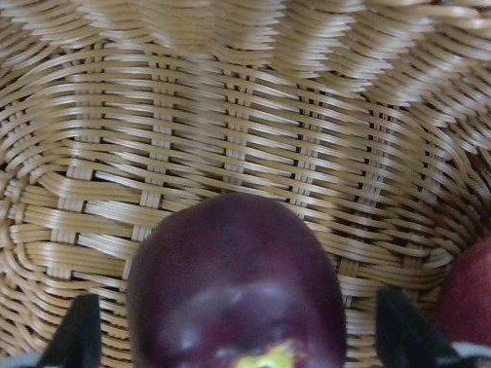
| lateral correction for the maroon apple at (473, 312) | right |
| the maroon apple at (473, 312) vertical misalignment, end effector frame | down: 0.7 centimetres |
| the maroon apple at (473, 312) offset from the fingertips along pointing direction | 0.7 centimetres |
